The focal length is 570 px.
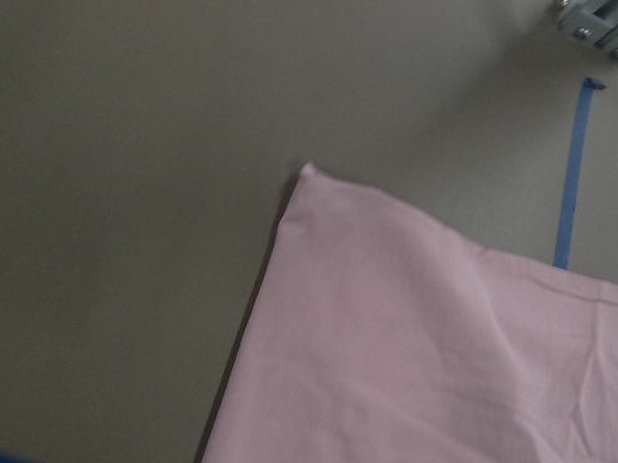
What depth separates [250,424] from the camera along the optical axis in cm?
26.8

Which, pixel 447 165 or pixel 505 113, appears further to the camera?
pixel 505 113

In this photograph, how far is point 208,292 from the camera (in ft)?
0.926

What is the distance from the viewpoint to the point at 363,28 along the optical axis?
0.357m

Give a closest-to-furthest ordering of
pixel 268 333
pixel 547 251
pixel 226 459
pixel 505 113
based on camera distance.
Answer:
pixel 226 459, pixel 268 333, pixel 547 251, pixel 505 113

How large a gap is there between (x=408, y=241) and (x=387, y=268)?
0.070 feet

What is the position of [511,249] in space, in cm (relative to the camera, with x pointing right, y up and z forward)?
(12.1, -1.1, 33.8)

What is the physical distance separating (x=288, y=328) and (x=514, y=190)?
0.170 meters

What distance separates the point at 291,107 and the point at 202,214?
0.083m

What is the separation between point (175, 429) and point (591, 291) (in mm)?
253

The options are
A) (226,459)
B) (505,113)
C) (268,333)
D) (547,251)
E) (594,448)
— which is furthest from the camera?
(505,113)

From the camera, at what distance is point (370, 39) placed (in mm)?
356

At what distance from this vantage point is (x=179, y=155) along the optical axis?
300 mm

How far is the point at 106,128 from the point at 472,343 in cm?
22.5

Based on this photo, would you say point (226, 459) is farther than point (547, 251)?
No

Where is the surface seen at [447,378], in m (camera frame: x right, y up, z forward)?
(0.074, -0.078, 0.303)

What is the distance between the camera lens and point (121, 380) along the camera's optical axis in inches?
10.23

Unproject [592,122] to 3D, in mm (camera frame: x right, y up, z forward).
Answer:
(197, 76, 388)

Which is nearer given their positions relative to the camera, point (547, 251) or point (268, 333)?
point (268, 333)

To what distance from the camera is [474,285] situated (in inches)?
12.76

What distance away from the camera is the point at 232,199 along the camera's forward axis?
30.0 cm

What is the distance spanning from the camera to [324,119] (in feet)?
1.083

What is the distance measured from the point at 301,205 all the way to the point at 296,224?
11 millimetres
